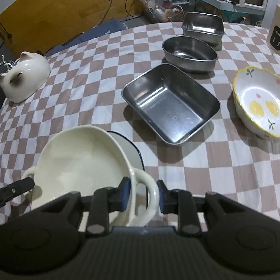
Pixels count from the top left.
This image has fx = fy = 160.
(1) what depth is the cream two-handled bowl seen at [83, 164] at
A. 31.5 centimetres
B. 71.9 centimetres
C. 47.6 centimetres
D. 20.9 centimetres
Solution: D. 20.9 centimetres
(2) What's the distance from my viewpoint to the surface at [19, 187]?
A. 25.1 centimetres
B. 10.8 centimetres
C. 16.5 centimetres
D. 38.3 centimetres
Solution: C. 16.5 centimetres
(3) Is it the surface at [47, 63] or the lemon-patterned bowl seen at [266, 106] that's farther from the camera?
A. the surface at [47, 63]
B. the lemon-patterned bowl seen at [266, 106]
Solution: A. the surface at [47, 63]
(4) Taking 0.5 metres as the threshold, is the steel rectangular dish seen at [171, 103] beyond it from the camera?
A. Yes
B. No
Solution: B. No
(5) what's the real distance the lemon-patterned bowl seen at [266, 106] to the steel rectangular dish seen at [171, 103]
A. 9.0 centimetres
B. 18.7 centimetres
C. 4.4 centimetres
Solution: B. 18.7 centimetres
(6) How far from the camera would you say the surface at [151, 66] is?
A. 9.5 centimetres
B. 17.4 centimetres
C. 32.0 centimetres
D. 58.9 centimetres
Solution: C. 32.0 centimetres
